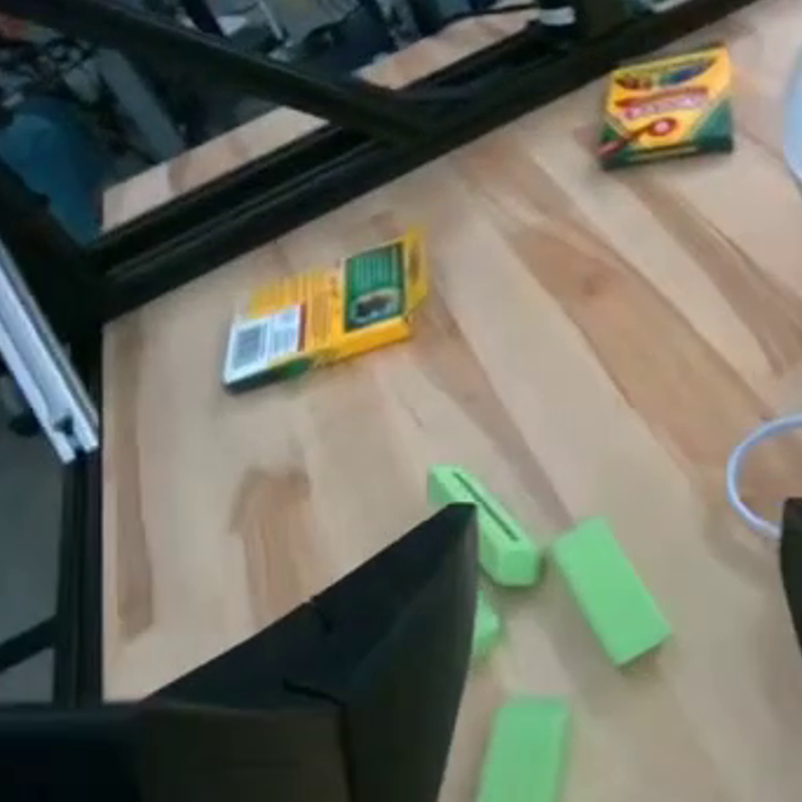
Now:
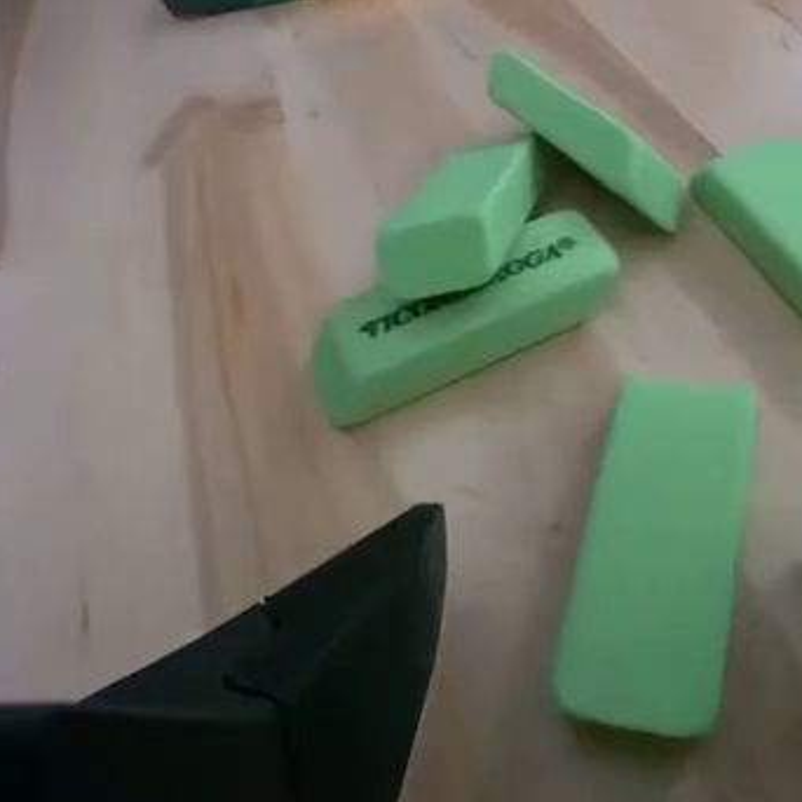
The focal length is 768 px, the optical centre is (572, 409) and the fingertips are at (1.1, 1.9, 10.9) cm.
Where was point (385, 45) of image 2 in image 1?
[368, 416]
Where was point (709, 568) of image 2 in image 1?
out of view
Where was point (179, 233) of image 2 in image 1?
[257, 591]
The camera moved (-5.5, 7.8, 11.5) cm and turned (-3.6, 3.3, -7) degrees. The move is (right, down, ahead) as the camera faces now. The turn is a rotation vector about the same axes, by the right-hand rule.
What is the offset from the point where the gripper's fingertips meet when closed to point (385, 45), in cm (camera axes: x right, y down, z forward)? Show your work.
Match in image 1: (368, 416)
Lens distortion: small
With the camera's turn undone = (368, 416) rotated by (3.6, -3.3, 7) degrees = (323, 339)
Parallax in y = 339 - 45 = 294 px
Pixels from centre = 339 - 409 = -70 px
Depth = (focal length * move down - pixels from centre * move ahead) / parallax = (768 * 7.8 - (-70) * 11.5) / 294 = (5990.4 - (-805)) / 294 = 6795.4 / 294 = 23.1 cm
Right of the camera = (x - centre x) * depth / focal length = (385 - 572) * 23.1 / 768 = -5.6 cm
Down from the camera = (y - centre y) * depth / focal length = (45 - 409) * 23.1 / 768 = -10.9 cm
Offset = (right, down, depth) - fingertips = (-5.6, -10.9, 23.1) - (1.1, 1.9, 10.9) = (-6.7, -12.8, 12.2) cm
Would the fingertips close on that exact spot? no
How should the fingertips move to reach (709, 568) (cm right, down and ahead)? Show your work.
Match in image 1: out of view, so can't triangulate
Estimated depth ≈ 10.3 cm
Right of the camera = (x - centre x) * depth / focal length = (709 - 572) * 10.3 / 768 = 1.8 cm
Down from the camera = (y - centre y) * depth / focal length = (568 - 409) * 10.3 / 768 = 2.1 cm
Offset = (right, down, depth) - fingertips = (1.8, 2.1, 10.3) - (1.1, 1.9, 10.9) = (0.7, 0.2, -0.6) cm
Would the fingertips close on that exact spot? yes
